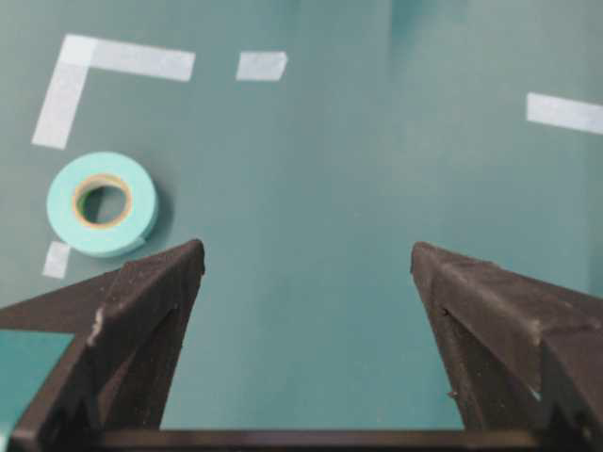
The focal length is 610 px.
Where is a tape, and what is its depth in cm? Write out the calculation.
Pixel: (90, 171)
Endpoints: (47, 204), (156, 204)
Size in pixels = 156 - 47 = 109 px
Real size ≈ 5.5 cm
Distance from the camera = focal length * real size / size in pixels = 610 * 5.5 / 109 = 30.8 cm
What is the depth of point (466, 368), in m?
0.125
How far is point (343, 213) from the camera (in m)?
0.331
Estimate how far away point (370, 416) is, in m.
0.304
